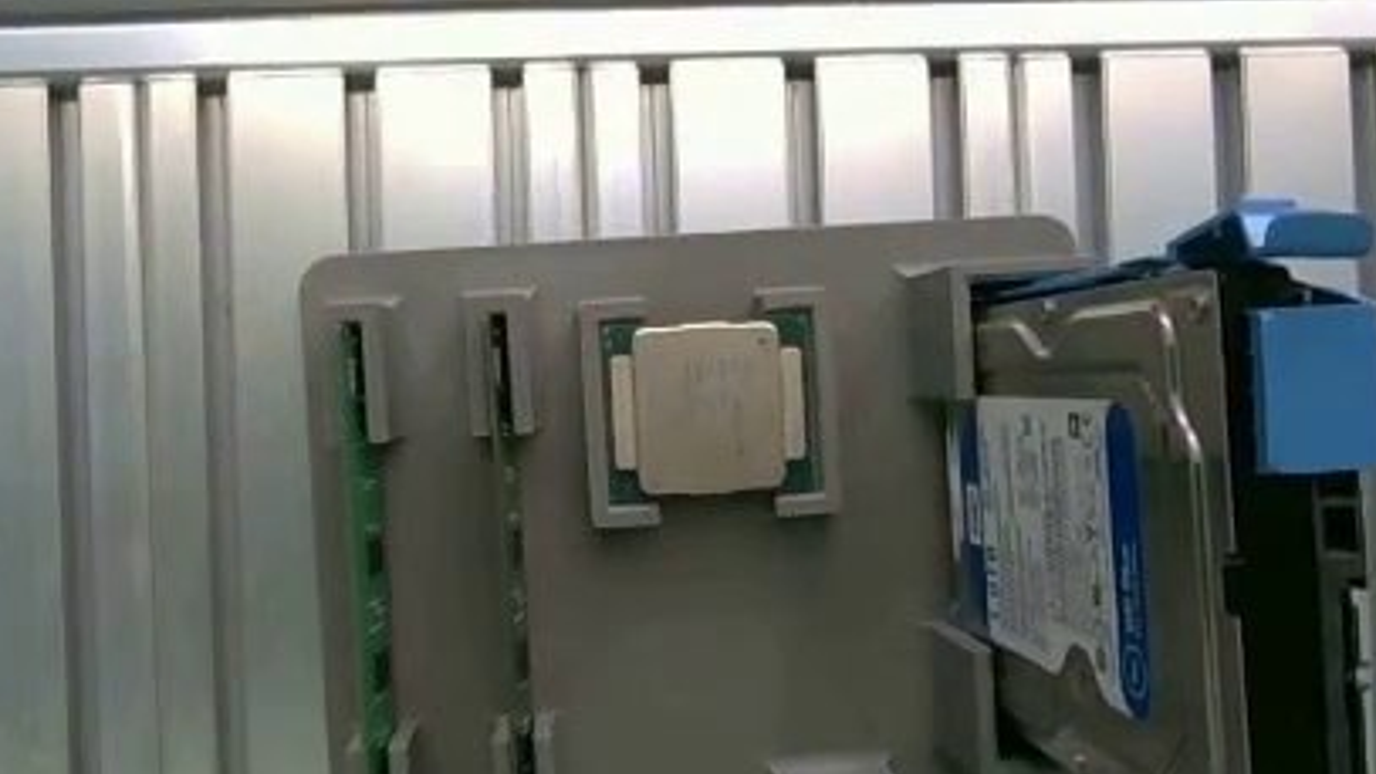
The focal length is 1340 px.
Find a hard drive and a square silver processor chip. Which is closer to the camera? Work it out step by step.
Hard drive: pixel (1168, 430), depth ≈ 22.6 cm
Square silver processor chip: pixel (711, 430), depth ≈ 34.0 cm
Comparison: 22.6 < 34.0
Answer: hard drive
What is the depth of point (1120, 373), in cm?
24.4
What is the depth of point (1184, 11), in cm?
36.9
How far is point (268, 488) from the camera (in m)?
0.355
